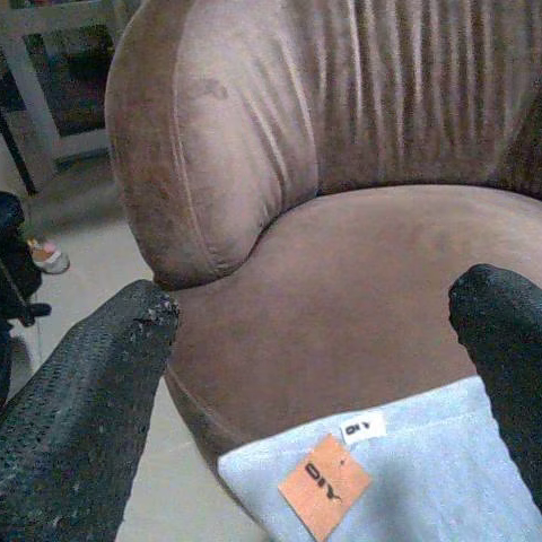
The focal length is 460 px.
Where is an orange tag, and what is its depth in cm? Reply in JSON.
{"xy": [324, 486], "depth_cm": 27.1}
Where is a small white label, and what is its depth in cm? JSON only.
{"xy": [366, 426], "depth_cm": 28.4}
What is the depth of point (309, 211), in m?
0.760
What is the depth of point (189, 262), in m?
0.594
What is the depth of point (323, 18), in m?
0.676
